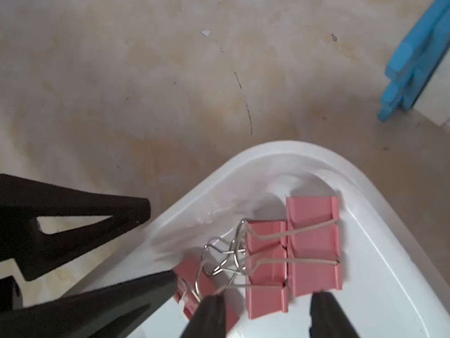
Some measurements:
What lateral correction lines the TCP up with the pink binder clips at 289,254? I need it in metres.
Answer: Right by 0.015 m
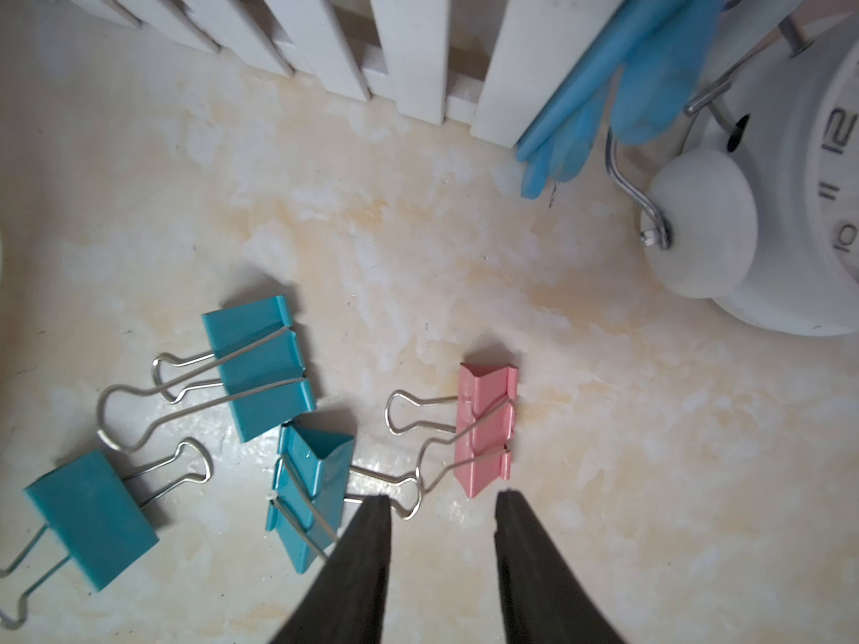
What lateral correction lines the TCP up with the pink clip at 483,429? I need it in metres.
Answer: Right by 0.018 m
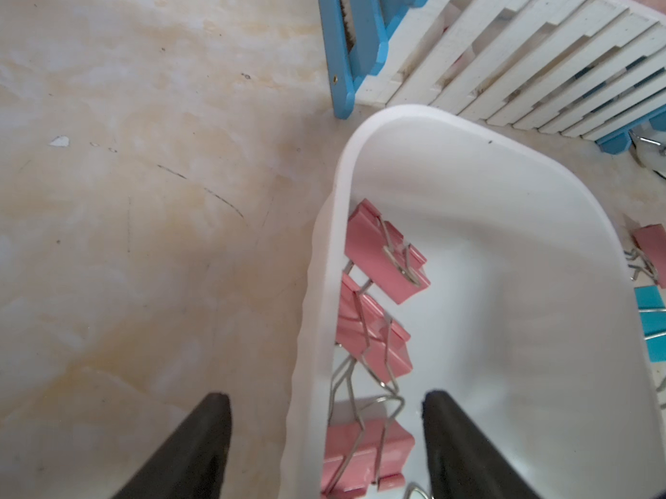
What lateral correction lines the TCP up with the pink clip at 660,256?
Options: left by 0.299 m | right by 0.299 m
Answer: right by 0.299 m
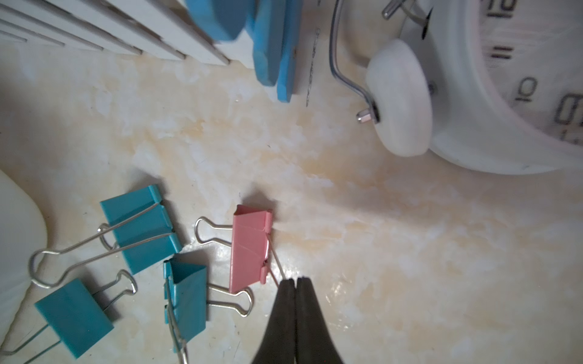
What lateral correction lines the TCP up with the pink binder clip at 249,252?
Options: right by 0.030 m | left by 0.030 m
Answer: left by 0.030 m
